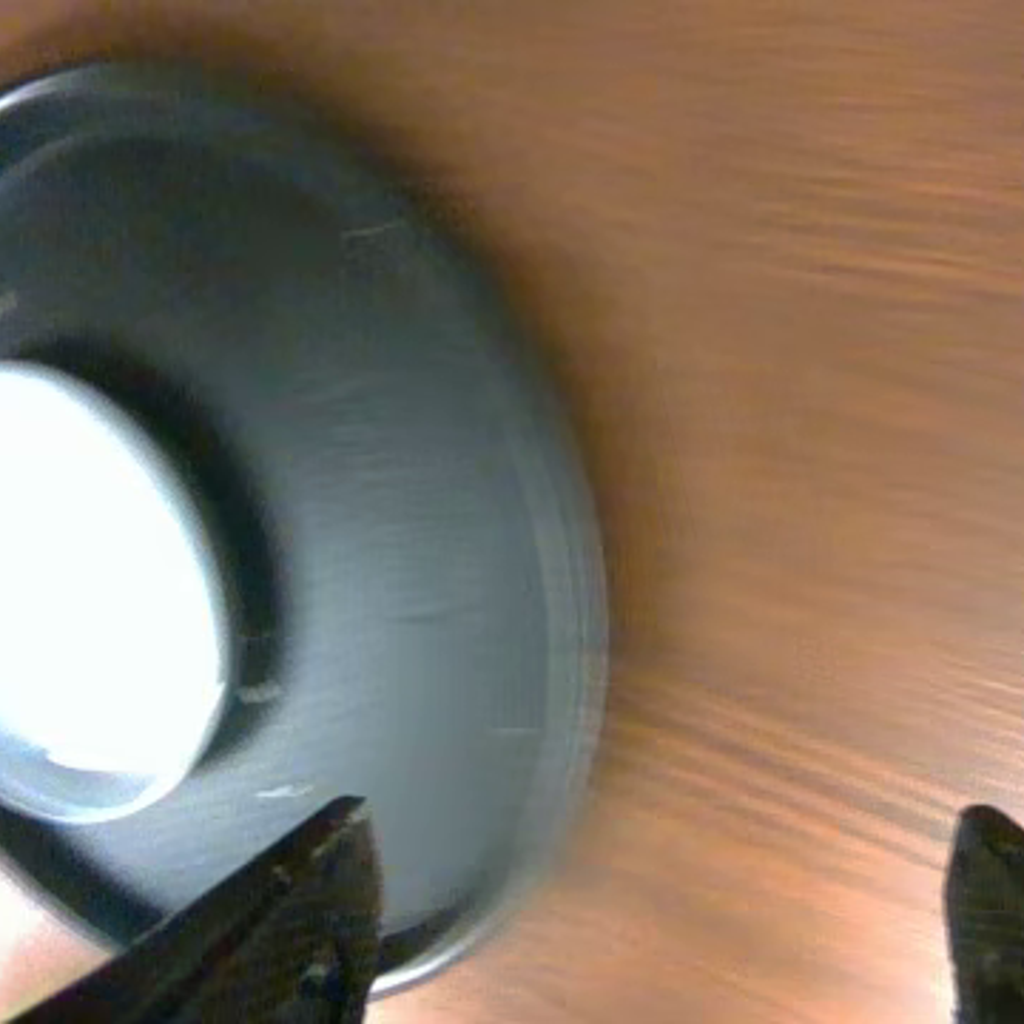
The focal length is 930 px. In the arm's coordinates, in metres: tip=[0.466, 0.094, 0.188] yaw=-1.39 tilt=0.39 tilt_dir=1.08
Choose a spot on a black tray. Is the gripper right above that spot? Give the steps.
Black tray: at (135, 228)
Going straight down, the gripper lands at: (851, 509)
Error right in the image ≈ -0.263 m
Error up in the image ≈ 0.089 m
Image right, in the arm's axes = (cos(yaw), sin(yaw)) = (cos(-1.39), sin(-1.39)) = (0.180, -0.984)
Image up, in the arm's axes = (-sin(yaw), cos(yaw)) = (0.984, 0.180)
Move = error right · image right + error up · image up = -0.263 · (0.180, -0.984) + 0.089 · (0.984, 0.180) = (0.040, 0.275) m
Goal = tip + move = (0.466, 0.094) + (0.040, 0.275) = (0.506, 0.369) m
Distance to move = √(0.040² + 0.275²) = 0.278 m
Lined up (within 0.02 m)? 0.278 ≥ 0.02, so no
